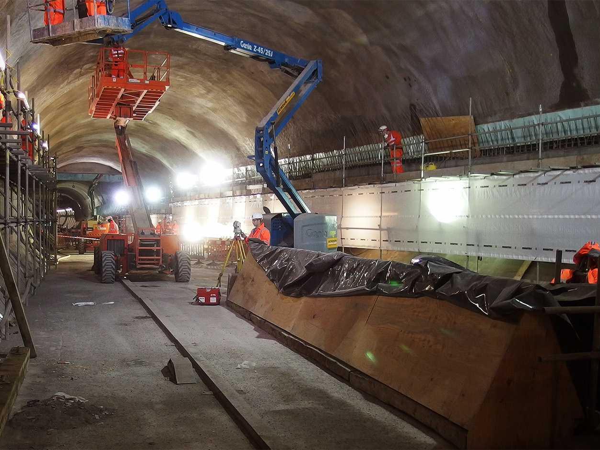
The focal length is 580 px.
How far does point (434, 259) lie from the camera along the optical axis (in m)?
6.68

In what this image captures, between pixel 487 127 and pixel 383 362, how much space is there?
9.52m

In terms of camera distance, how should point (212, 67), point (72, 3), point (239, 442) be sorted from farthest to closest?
point (212, 67)
point (72, 3)
point (239, 442)

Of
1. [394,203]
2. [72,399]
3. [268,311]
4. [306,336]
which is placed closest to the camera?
[72,399]

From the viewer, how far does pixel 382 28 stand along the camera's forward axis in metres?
13.7

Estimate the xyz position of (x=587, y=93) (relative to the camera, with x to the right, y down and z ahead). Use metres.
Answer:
(5.55, -2.54, 11.52)

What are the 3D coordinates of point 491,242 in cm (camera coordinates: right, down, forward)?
(402, 37, 1246)

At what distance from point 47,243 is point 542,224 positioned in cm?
1534

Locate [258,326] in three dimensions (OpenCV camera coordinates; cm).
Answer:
(-67, 165, 942)

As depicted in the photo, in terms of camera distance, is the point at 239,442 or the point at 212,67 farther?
the point at 212,67

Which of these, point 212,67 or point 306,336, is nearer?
point 306,336

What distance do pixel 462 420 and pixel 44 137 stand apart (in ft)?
69.3

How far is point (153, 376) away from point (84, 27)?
7.96 metres

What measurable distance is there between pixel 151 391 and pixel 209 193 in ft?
77.5

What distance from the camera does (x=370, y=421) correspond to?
5.20 m

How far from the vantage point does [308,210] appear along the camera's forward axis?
621 inches

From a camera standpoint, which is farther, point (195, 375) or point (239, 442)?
point (195, 375)

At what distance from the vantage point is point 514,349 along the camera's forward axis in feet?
15.3

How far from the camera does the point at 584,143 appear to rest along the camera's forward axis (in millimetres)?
12160

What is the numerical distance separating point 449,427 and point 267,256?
596cm

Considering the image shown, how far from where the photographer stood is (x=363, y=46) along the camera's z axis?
14830mm

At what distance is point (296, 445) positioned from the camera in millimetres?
4597

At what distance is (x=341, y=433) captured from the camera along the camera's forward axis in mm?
4909
